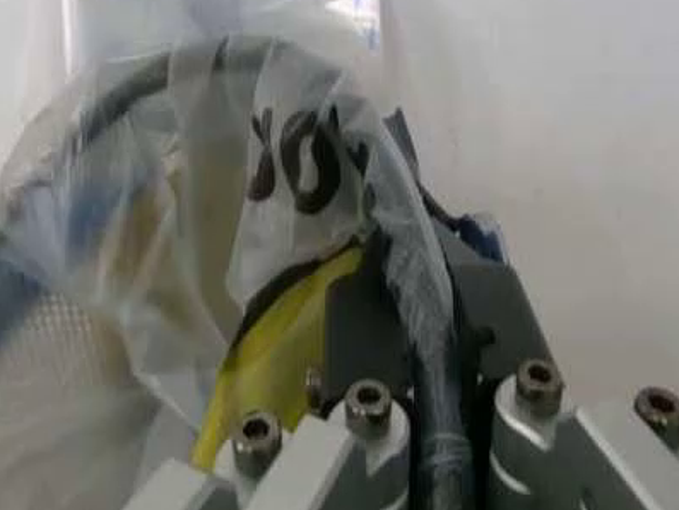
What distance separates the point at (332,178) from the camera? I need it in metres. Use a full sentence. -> The range from the camera to the point at (332,178) is 0.133 metres.
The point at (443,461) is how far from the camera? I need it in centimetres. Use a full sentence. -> The point at (443,461) lies at roughly 9.5 centimetres from the camera.
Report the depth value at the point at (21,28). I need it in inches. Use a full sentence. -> Along the camera's viewing axis, the point at (21,28) is 15.4 inches out.
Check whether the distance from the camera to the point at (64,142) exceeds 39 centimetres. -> no
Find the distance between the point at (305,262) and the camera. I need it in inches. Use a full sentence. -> The depth of the point at (305,262) is 5.4 inches.
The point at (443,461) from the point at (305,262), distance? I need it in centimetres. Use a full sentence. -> The point at (305,262) lies at a distance from the point at (443,461) of about 5.5 centimetres.
